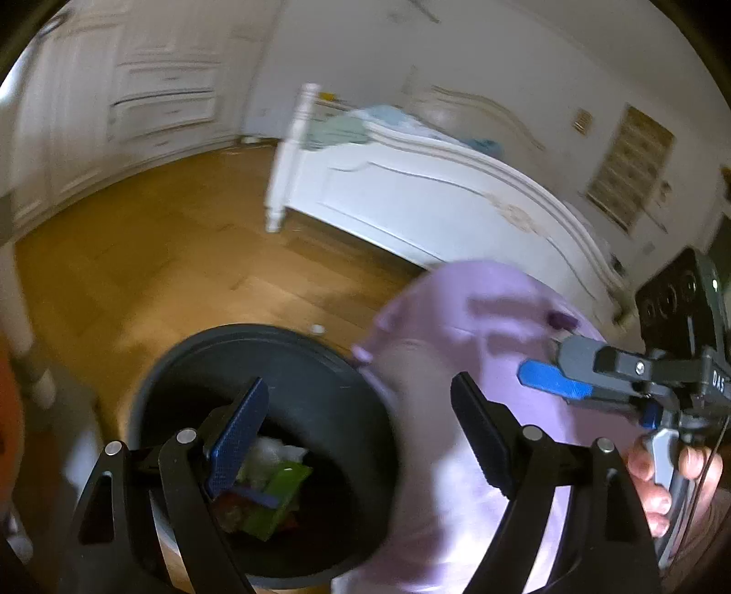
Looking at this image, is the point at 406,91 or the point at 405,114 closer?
the point at 405,114

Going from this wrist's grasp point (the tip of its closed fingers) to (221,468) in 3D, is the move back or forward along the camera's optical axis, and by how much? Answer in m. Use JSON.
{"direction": "back", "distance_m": 0.066}

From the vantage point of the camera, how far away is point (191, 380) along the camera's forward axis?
261mm

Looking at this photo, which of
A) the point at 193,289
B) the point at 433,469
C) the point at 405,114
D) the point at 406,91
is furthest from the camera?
the point at 406,91

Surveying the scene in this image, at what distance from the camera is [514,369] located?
24.8 cm

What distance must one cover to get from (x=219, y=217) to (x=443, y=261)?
1087 millimetres

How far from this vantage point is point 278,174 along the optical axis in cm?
110.2

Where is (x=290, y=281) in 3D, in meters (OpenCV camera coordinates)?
(-0.269, -0.093, 1.086)

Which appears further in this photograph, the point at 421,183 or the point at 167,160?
the point at 167,160

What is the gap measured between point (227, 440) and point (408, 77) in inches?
131.64

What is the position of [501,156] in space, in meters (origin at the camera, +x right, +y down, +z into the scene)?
(1.522, -1.576, 2.424)

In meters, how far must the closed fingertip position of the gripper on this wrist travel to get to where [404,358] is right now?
0.091

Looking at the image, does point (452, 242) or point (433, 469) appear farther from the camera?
point (452, 242)

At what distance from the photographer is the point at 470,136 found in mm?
2439

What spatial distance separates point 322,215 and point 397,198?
1.154 ft

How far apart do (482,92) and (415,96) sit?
2.411 feet

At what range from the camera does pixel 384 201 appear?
110.2 cm

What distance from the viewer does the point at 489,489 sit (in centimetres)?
13.7

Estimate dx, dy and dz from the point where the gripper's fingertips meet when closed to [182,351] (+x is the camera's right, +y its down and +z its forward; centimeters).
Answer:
(-17.9, 1.2, 11.4)

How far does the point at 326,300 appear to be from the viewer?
107.9 cm

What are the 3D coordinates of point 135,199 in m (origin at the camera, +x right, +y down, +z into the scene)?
(-1.219, -0.571, 1.093)

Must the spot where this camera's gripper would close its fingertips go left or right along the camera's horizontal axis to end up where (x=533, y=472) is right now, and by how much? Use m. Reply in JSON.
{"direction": "right", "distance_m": 0.045}

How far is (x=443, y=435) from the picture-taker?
0.530ft

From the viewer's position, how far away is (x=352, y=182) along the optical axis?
1.085 m

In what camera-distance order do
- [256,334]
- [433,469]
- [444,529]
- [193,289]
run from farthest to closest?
[193,289] → [256,334] → [433,469] → [444,529]

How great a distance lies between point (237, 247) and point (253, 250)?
0.075 metres

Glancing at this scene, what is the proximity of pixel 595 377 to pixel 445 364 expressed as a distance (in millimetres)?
121
